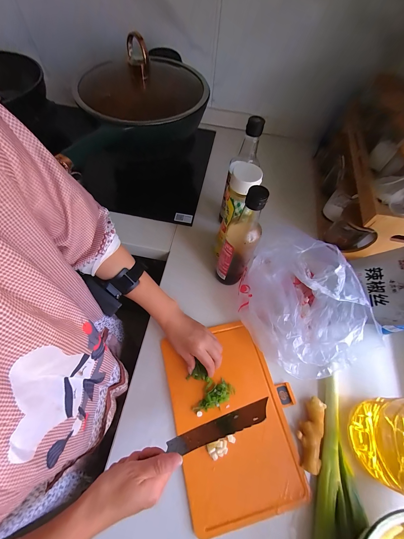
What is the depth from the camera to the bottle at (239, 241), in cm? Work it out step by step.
Opposite edges: (264, 186), (222, 282)
True span across the line of sight ≈ 20.7 cm
Span in pixels = √((264 - 222)² + (282 - 186)²) = 105 px
Focal length ≈ 220 px
Distance = focal length · true span / span in pixels = 220 · 20.7 / 105 = 43.4 cm
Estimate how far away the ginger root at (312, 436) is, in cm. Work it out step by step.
Opposite edges: (313, 396), (306, 472)
True span across the line of sight ≈ 14.1 cm
Span in pixels = √((313 - 306)² + (472 - 396)²) = 76 px
Distance = focal length · true span / span in pixels = 220 · 14.1 / 76 = 40.8 cm
